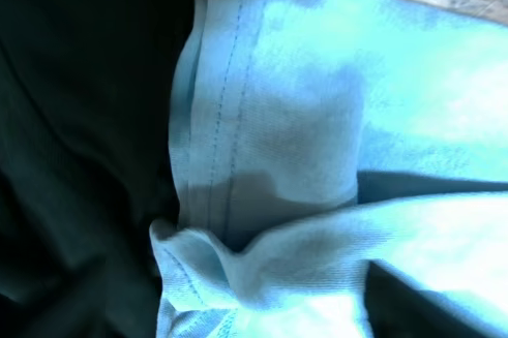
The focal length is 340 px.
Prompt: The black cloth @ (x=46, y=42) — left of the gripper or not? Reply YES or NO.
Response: YES.

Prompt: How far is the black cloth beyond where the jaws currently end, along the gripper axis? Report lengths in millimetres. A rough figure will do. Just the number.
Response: 34

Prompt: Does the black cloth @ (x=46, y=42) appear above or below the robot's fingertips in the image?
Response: Above.

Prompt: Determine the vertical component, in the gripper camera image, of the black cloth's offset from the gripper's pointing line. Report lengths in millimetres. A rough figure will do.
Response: 58 up

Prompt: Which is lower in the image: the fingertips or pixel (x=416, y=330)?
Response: Pixel (x=416, y=330).

